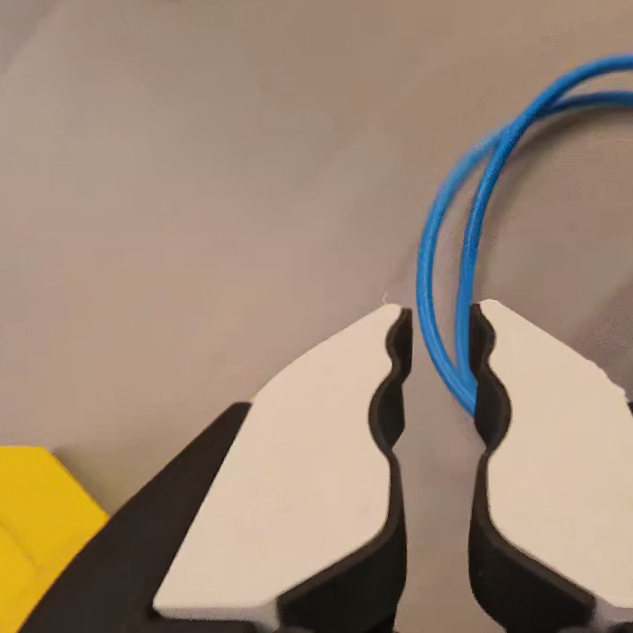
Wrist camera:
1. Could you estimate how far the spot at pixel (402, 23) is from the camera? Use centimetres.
The depth is 25.2cm.
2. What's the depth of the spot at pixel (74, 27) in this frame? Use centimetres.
About 32.9cm from the camera.
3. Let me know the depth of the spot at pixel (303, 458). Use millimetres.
83mm or so.
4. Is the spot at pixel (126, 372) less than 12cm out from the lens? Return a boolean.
false
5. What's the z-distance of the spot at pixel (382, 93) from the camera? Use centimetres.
About 25.0cm.
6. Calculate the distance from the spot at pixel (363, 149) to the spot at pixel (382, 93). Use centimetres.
2.7cm or so.
